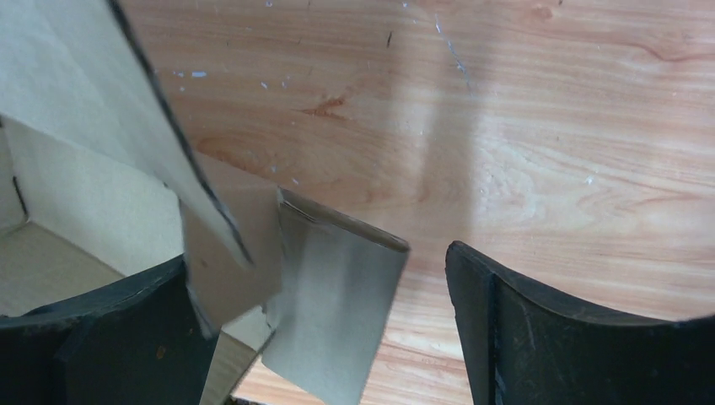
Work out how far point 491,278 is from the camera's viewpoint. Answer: 0.097 m.
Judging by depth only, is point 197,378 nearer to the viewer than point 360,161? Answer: Yes.
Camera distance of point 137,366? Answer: 0.082 m.
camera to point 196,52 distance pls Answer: 0.196 m.
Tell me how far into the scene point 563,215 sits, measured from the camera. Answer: 0.188 m.
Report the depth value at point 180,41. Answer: 0.196 m.
